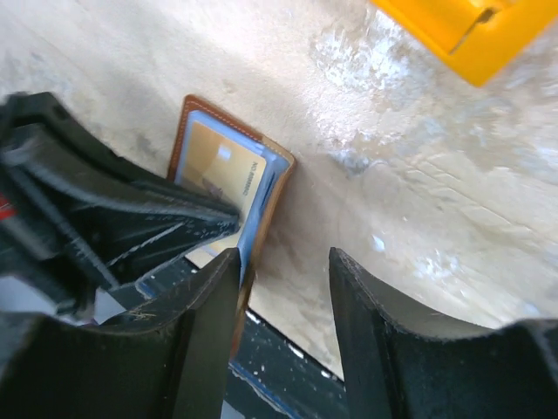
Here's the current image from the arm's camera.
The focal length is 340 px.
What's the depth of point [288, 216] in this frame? Roughly 212mm
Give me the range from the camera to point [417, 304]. Roughly 86mm
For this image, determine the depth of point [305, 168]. Roughly 195mm
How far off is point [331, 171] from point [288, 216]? Roughly 42mm
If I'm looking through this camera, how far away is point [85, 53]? Roughly 254mm
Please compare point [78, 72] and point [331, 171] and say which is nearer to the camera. Point [331, 171]
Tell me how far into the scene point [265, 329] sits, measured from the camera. Roughly 257mm
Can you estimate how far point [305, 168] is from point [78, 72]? Roughly 207mm
